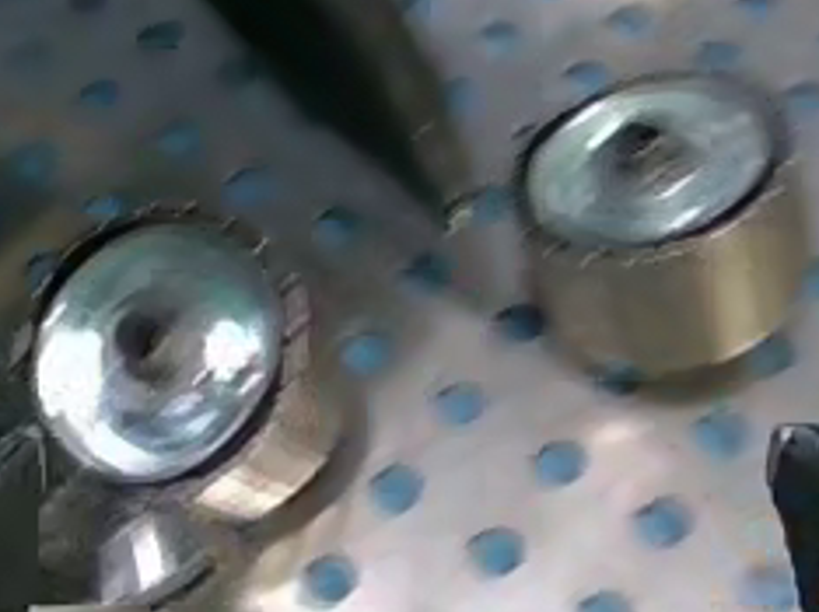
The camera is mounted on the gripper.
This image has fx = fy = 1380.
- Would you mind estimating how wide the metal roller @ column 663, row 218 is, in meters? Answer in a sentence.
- To fit around the metal roller @ column 663, row 218, the fingers should spread 0.033 meters.
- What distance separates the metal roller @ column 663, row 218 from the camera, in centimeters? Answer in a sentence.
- The estimated depth of the metal roller @ column 663, row 218 from the camera is 16.8 centimeters.
